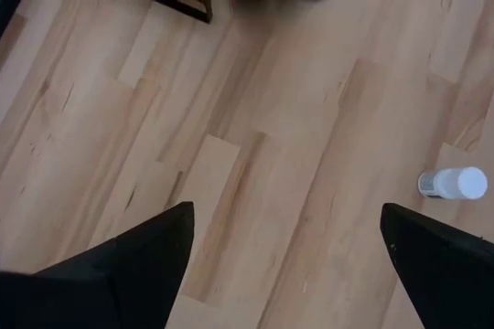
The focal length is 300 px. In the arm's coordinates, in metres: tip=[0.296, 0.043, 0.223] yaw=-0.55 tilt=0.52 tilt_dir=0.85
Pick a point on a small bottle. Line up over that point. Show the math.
Small bottle: at (453, 184)
Going straight down, the gripper lands at: (256, 218)
Gap right in the picture ≈ 0.203 m
Gap up in the picture ≈ 0.034 m
Picture right, in the arm's axes = (cos(yaw), sin(yaw)) = (cos(-0.55), sin(-0.55)) = (0.853, -0.523)
Picture up, in the arm's axes = (-sin(yaw), cos(yaw)) = (0.523, 0.853)
Move = gap right × picture right + gap up × picture up = 0.203 × (0.853, -0.523) + 0.034 × (0.523, 0.853) = (0.191, -0.077) m
Target = tip + move = (0.296, 0.043) + (0.191, -0.077) = (0.487, -0.034) m
Distance to move = √(0.191² + (-0.077)²) = 0.206 m
Lined up before the move (within 0.02 m)? 0.206 ≥ 0.02, so no
